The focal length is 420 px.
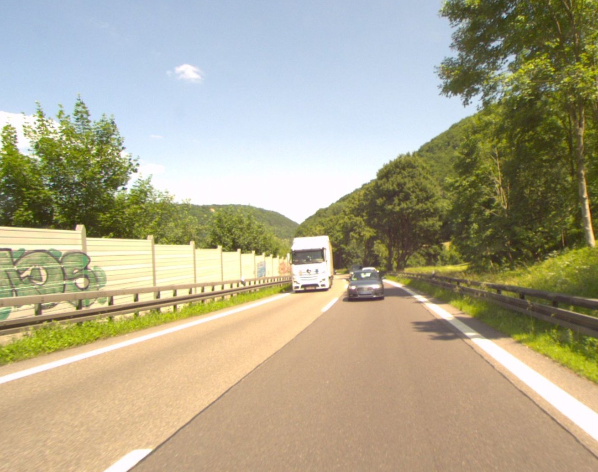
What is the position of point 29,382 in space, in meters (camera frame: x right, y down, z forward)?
(-4.27, 2.45, 7.64)

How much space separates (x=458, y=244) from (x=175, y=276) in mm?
28937

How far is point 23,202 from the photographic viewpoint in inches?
685

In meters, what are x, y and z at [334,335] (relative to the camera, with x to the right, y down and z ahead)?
(0.94, 2.44, 9.95)

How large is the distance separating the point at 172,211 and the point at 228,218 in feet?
45.5

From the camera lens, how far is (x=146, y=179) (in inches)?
749

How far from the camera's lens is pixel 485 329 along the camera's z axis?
912cm

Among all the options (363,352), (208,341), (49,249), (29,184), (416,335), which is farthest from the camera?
(29,184)

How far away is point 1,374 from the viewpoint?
8515 mm

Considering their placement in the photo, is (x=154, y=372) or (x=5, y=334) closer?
(x=154, y=372)

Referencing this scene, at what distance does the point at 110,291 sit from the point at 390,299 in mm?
10941

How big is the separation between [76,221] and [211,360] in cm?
1382

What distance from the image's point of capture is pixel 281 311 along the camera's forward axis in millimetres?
17348

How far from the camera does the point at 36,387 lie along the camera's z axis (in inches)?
285

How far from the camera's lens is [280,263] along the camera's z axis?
45.7 m

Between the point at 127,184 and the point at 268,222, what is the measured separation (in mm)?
25435

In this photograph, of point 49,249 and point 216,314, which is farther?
point 216,314

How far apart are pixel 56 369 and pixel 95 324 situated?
3140mm

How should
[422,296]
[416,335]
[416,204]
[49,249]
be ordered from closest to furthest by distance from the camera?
1. [416,335]
2. [49,249]
3. [422,296]
4. [416,204]

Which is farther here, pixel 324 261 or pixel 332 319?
pixel 324 261

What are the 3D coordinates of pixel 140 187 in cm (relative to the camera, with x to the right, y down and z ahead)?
(-594, -182, 1819)

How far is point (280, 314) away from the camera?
15.9 metres

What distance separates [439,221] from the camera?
1843 inches
